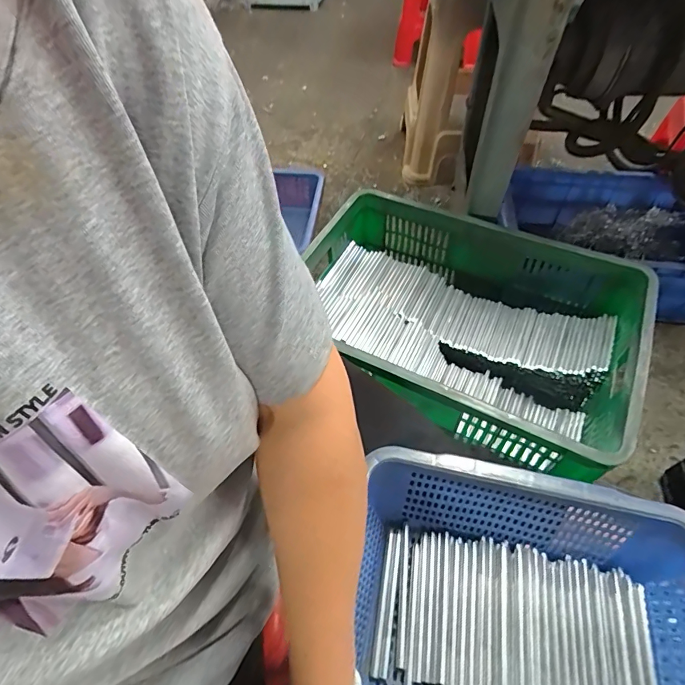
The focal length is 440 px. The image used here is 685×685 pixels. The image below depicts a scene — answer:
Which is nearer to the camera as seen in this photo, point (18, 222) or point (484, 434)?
point (18, 222)

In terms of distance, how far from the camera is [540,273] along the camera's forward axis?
0.919 meters

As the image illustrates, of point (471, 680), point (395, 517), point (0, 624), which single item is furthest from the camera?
point (395, 517)

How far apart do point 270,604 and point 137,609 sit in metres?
0.159

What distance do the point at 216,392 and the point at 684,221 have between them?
133.3 cm

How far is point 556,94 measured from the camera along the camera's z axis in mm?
887

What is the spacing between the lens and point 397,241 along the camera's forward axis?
1.051 metres

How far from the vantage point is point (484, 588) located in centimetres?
48.5

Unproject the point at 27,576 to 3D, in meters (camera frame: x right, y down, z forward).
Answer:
(-0.116, 0.086, 0.161)

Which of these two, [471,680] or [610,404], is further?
[610,404]

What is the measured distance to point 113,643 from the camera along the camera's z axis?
208 millimetres

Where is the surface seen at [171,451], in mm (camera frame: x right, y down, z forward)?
(-75, 48, 191)

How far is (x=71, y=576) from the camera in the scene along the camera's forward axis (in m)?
0.172

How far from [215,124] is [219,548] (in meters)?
0.237

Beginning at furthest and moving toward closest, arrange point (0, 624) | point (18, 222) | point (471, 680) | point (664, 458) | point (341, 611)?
point (664, 458), point (471, 680), point (341, 611), point (0, 624), point (18, 222)

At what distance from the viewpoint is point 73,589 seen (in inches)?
7.05

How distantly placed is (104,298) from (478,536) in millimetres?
504

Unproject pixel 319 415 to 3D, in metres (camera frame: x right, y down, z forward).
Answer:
(-0.014, 0.044, 0.264)

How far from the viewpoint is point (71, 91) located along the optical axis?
13.3cm

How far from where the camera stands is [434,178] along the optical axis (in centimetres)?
145.0

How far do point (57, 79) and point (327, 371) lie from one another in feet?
0.602

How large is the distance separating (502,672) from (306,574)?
30.0cm

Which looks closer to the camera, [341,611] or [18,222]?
[18,222]
